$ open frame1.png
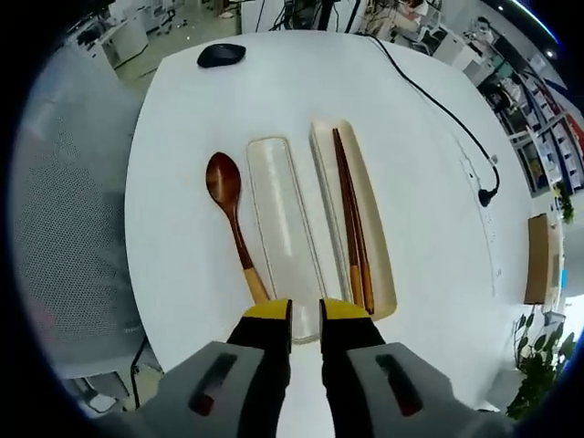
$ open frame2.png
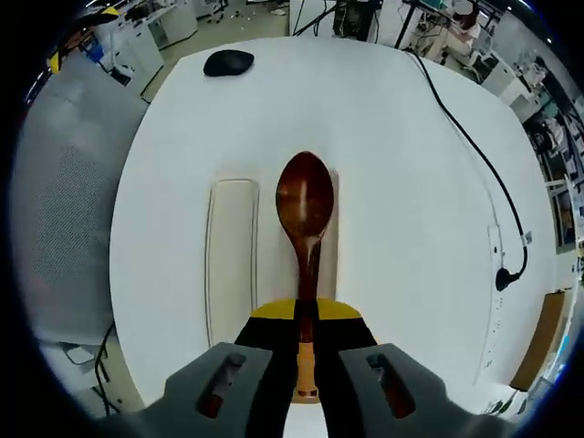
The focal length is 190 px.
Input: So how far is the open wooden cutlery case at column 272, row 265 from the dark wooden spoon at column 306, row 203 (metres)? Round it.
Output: about 0.08 m
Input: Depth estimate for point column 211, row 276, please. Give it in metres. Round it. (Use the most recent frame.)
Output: about 0.17 m
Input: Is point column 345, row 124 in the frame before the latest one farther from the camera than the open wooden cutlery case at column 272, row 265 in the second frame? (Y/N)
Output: Y
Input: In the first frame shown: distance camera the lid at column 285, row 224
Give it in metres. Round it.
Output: about 0.21 m
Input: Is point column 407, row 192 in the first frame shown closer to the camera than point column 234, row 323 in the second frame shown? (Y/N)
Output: N
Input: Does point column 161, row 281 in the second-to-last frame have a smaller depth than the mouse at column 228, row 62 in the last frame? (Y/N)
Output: Y
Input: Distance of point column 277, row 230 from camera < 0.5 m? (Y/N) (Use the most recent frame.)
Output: Y
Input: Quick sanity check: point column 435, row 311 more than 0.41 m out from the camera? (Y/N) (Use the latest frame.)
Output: N
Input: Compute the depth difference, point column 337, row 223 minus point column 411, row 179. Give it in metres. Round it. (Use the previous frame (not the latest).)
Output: about -0.04 m
